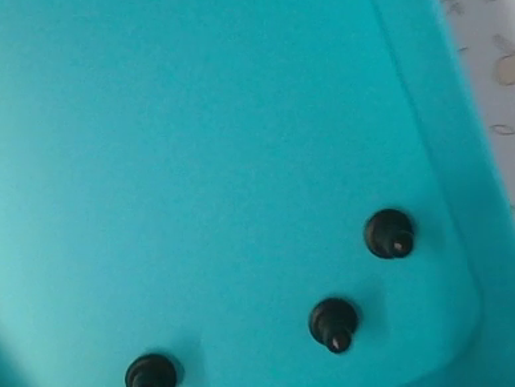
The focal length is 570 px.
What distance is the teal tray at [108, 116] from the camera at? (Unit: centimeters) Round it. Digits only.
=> 17
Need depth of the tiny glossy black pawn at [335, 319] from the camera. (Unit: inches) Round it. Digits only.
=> 7
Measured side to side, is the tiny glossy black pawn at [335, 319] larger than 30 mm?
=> nope
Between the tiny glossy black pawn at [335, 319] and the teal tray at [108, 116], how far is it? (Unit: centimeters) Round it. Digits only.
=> 9
